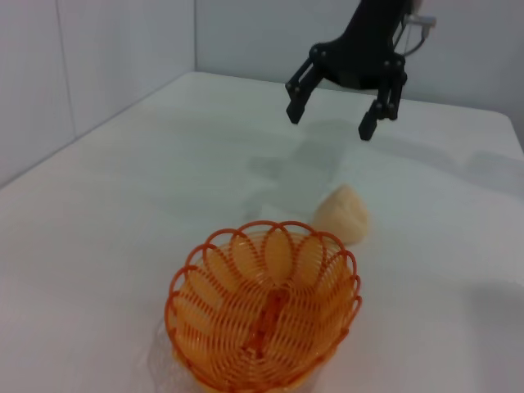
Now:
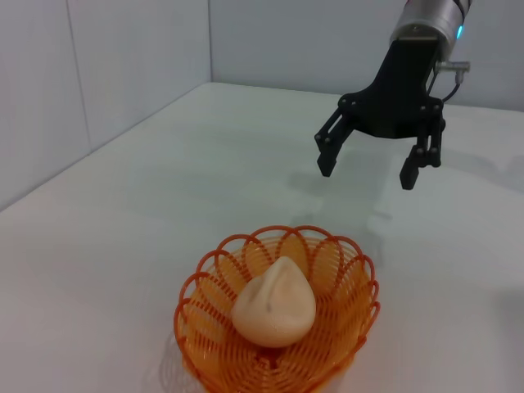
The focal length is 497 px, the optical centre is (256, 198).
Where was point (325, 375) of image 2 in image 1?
[309, 365]
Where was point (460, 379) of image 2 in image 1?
[434, 369]
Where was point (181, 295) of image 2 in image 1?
[171, 288]
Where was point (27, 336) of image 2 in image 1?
[16, 325]
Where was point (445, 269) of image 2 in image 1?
[421, 264]
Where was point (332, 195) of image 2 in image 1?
[315, 189]
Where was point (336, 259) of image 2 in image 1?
[319, 253]
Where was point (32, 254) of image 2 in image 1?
[18, 243]
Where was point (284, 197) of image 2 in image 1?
[268, 191]
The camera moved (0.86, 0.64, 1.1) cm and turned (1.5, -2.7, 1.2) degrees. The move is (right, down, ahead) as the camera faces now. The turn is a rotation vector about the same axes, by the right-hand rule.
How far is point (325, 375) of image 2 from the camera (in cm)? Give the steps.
Match in image 1: (309, 365)
Lens distortion: small
With the camera's turn undone = (309, 365) rotated by (-1.5, 2.7, -1.2) degrees = (337, 379)
Disparity in x = 337 − 325 = 12 px
Pixels from centre = 337 − 256 = 81 px
Depth = (focal length × move right − pixels from centre × move ahead) / disparity = (497 × 0.86 − 81 × 1.1) / 12 = (427.42 − 89.1) / 12 = 338.32 / 12 = 28.2 cm
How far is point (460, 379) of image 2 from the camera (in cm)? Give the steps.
Match in image 1: (434, 369)
Lens distortion: small
With the camera's turn undone = (434, 369) rotated by (-1.5, 2.7, -1.2) degrees = (467, 383)
Disparity in x = 467 − 460 = 7 px, too small to triangulate
Depth ≈ 32.5 cm
